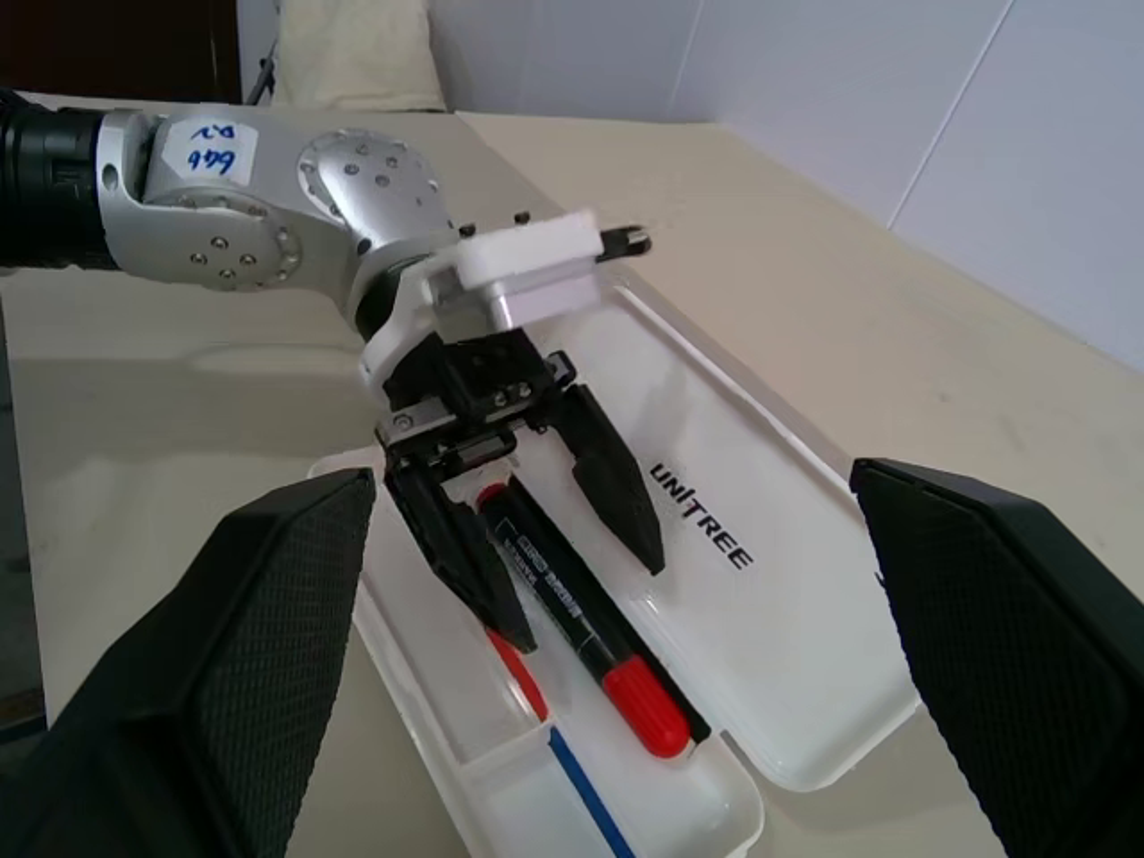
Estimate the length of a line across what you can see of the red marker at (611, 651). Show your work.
Actual span ≈ 12.8 cm
Edges: (490, 486), (683, 749)
Span in the image = sqrt((683 - 490)^2 + (749 - 486)^2) = 326 px
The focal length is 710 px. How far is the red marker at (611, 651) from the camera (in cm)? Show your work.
Distance from the camera = focal length * actual span / span in the image = 710 * 12.8 / 326 = 27.9 cm
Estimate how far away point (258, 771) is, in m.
0.065
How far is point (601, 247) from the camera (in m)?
0.217
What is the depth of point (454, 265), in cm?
20.2
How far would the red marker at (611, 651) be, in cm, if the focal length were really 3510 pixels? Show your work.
Distance from the camera = focal length * actual span / span in the image = 3510 * 12.8 / 326 = 137.8 cm
